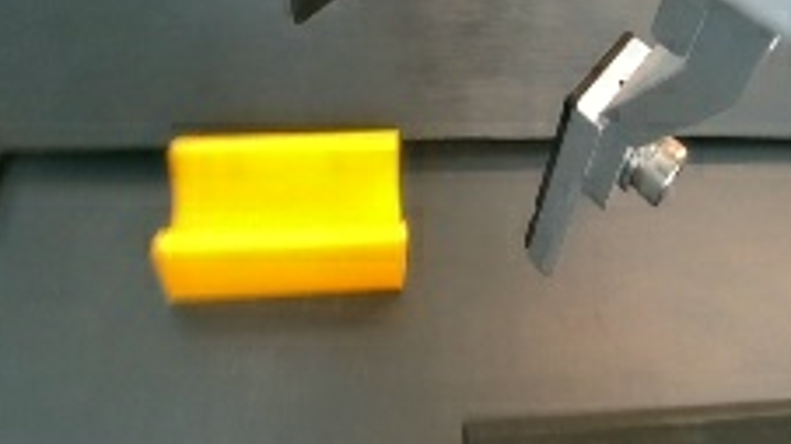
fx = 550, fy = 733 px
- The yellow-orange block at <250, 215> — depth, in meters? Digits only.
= 0.240
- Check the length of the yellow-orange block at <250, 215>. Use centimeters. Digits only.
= 9.9
